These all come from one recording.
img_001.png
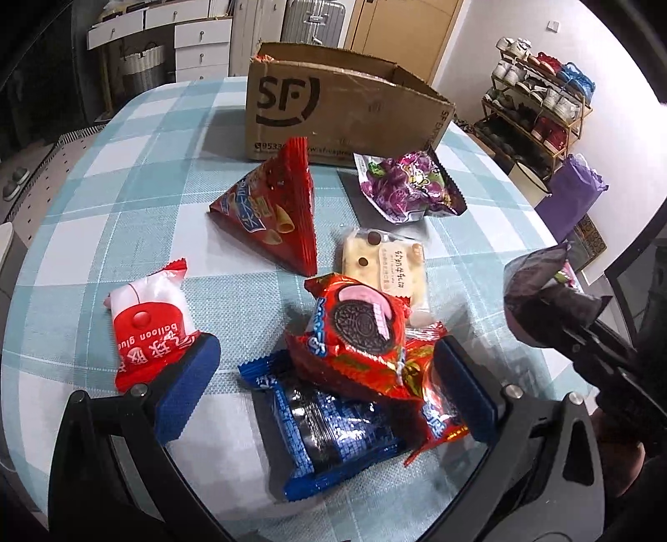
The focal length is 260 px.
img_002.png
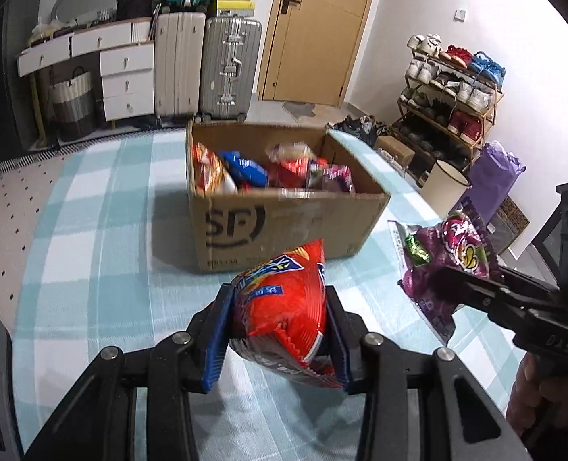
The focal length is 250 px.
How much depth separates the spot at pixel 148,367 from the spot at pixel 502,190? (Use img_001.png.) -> 23.7 cm
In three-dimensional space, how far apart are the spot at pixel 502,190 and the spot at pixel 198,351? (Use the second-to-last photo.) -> 44.3 cm
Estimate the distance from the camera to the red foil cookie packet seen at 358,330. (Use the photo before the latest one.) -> 10.2 cm
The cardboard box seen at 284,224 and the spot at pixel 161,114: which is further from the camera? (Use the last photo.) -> The spot at pixel 161,114
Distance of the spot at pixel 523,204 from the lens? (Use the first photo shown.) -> 32.9 cm
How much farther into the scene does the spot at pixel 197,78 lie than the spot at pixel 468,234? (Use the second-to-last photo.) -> 88.7 cm
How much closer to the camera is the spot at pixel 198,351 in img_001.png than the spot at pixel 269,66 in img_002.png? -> 170.4 cm
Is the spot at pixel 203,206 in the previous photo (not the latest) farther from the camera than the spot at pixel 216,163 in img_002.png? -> No
